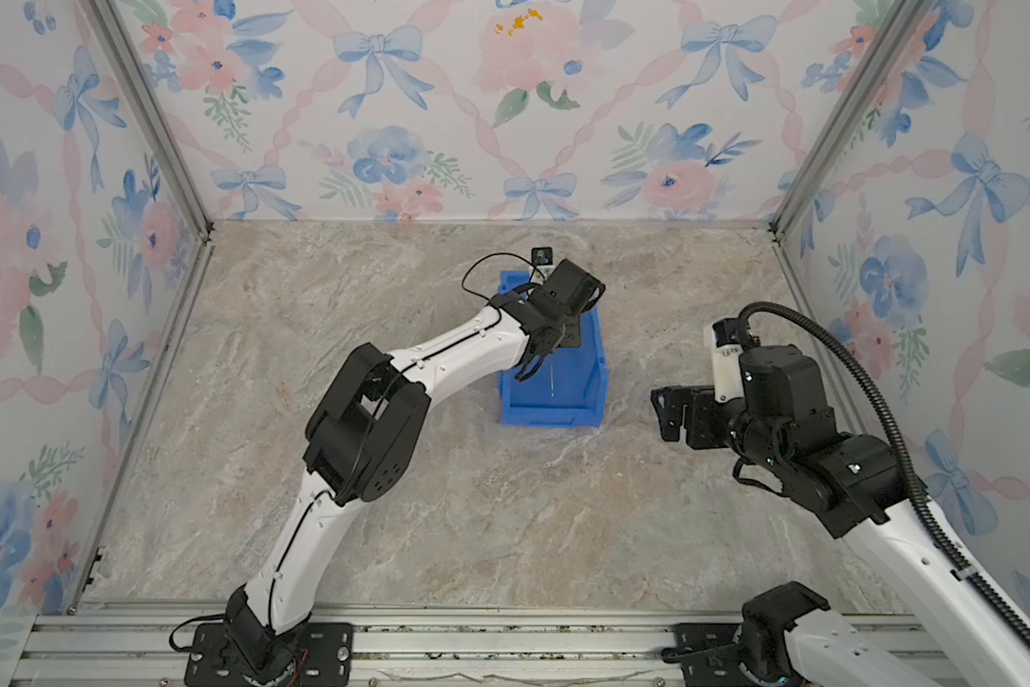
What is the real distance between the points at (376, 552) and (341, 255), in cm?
55.9
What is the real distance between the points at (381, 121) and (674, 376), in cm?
66.8
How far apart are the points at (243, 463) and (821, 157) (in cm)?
111.4
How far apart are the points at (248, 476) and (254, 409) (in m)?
0.111
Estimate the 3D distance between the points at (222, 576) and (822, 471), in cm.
73.6
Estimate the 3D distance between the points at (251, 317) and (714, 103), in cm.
89.3
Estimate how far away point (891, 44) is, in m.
0.923
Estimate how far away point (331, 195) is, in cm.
121.1
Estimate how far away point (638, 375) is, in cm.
101.5
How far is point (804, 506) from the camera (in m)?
0.530
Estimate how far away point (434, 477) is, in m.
0.903
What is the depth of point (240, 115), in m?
1.070
